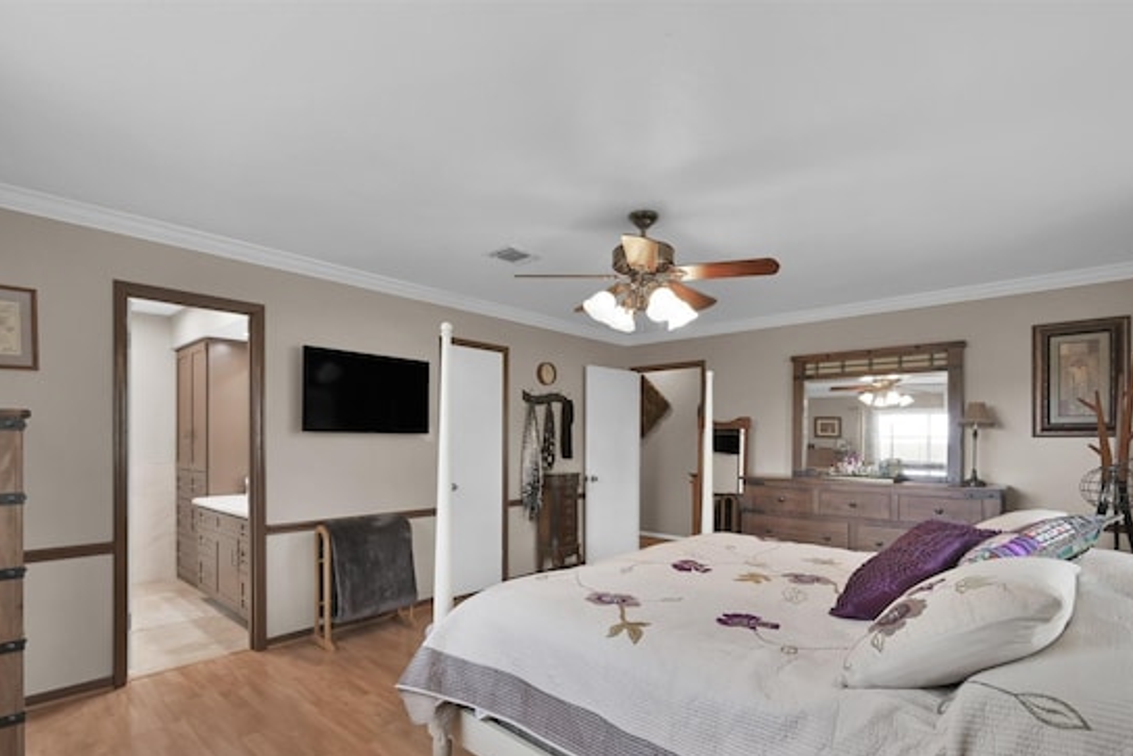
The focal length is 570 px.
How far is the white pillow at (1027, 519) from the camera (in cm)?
219.5
